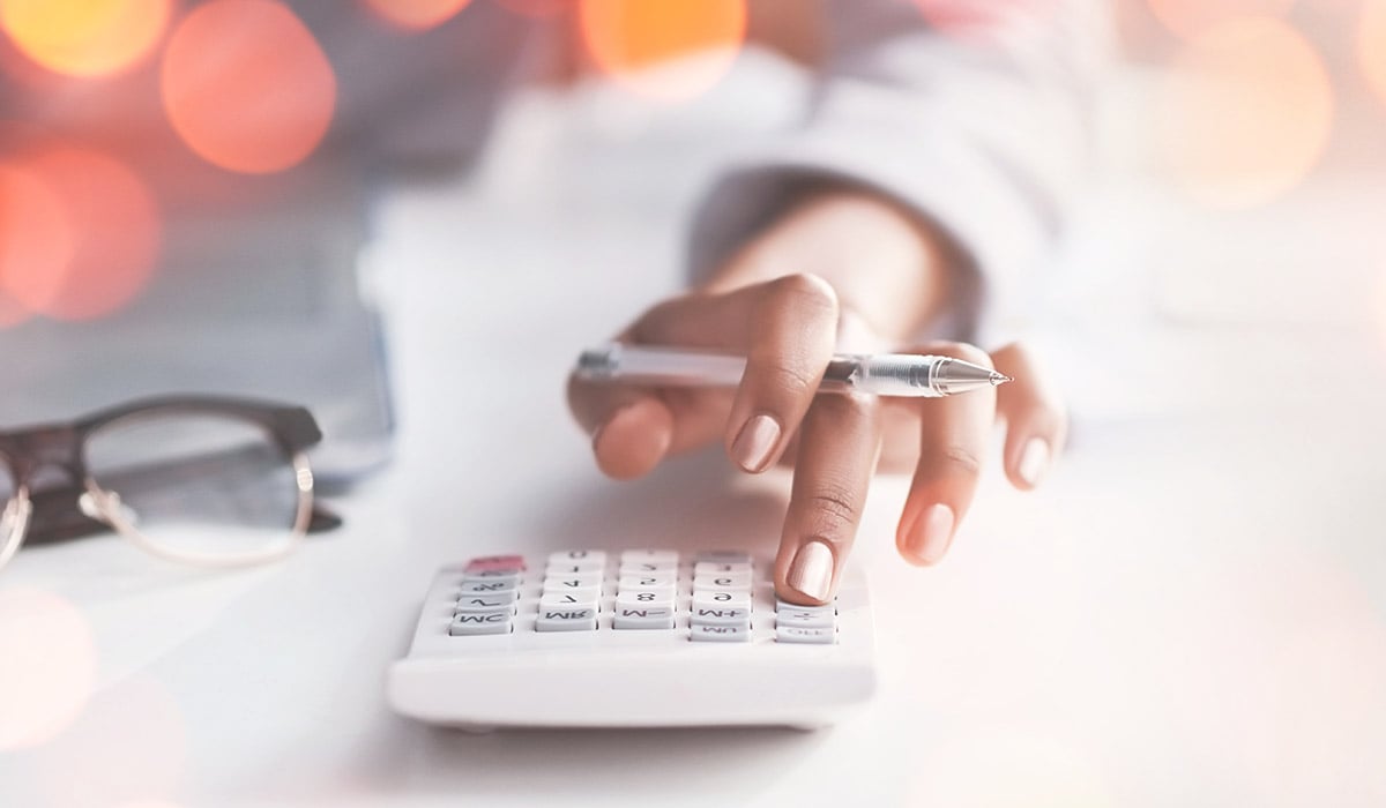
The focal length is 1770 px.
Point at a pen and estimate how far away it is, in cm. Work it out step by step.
Location: (834, 375)
Endpoints: (581, 364), (1010, 380)
Size in the image = √((1010 - 581)² + (380 - 364)²) = 429 px
True size ≈ 10.4 cm
Distance from the camera = focal length × true size / size in the image = 1770 × 10.4 / 429 = 42.9 cm
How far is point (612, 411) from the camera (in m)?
0.486
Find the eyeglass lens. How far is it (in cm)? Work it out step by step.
Location: (195, 484)
Endpoints: (84, 448), (298, 515)
Size in the image = √((298 - 84)² + (515 - 448)²) = 224 px
True size ≈ 6.0 cm
Distance from the camera = focal length × true size / size in the image = 1770 × 6.0 / 224 = 47.4 cm
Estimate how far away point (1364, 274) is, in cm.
61.8
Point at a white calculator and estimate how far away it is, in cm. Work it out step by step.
Location: (633, 644)
Endpoints: (414, 644), (871, 644)
Size in the image = 871 - 414 = 457 px
True size ≈ 9.6 cm
Distance from the camera = focal length × true size / size in the image = 1770 × 9.6 / 457 = 37.2 cm
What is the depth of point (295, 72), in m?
0.676
